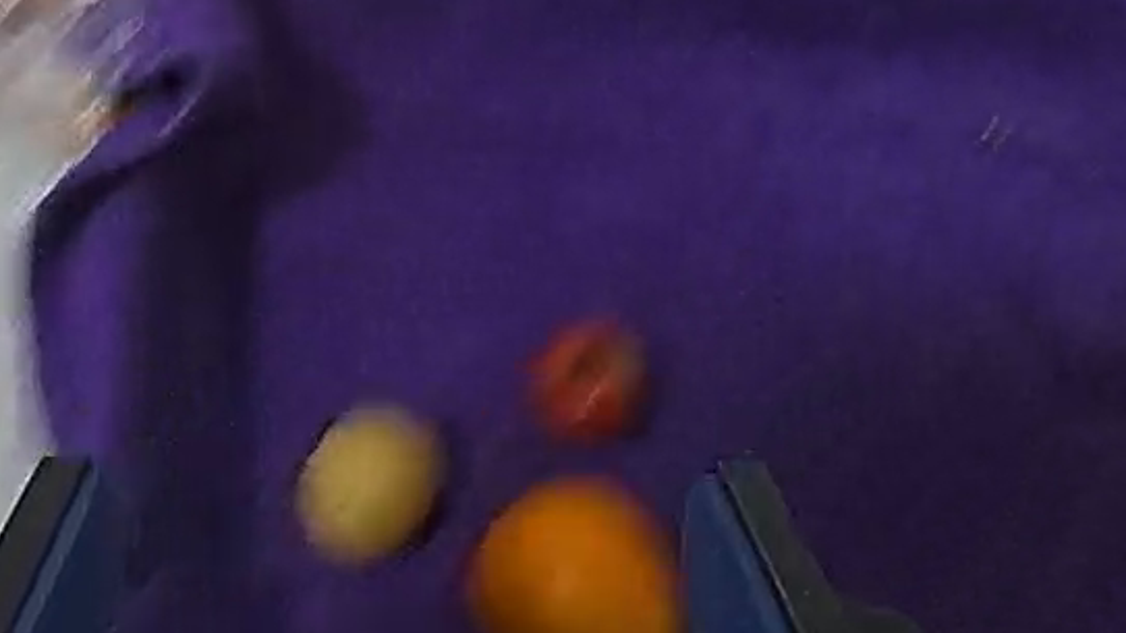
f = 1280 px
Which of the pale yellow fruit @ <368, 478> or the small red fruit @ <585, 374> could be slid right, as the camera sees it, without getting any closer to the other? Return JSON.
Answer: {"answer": "the small red fruit"}
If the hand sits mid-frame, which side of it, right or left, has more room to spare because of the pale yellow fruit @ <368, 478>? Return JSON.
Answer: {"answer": "right"}
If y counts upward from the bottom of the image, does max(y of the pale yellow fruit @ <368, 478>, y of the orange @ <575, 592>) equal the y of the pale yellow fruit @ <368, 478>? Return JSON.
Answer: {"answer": "yes"}
